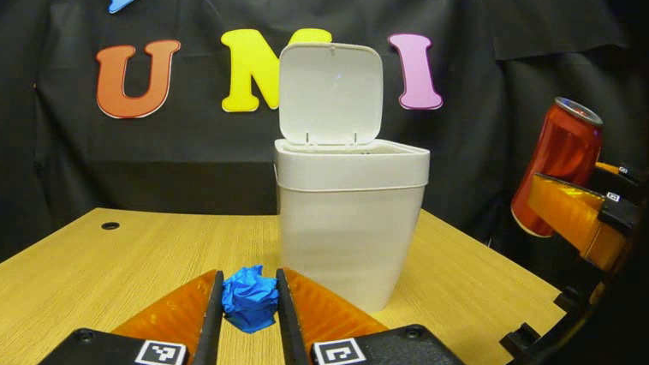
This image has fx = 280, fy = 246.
The camera is separated from the crumpled paper at [251, 297] by 0.118 metres.
The direct distance between the crumpled paper at [251, 297] and the spot at pixel [185, 203] works out to 0.729 metres.
The actual distance between the spot at pixel [199, 34] and the spot at pixel [18, 177] is close to 0.762 metres.
The distance from the spot at pixel [454, 119] to the spot at pixel [438, 74] is 0.186 metres.
The distance between the lens and the spot at pixel [163, 166] is 0.696 metres.
From the lens, the spot at pixel [185, 203] is about 0.740 metres away.
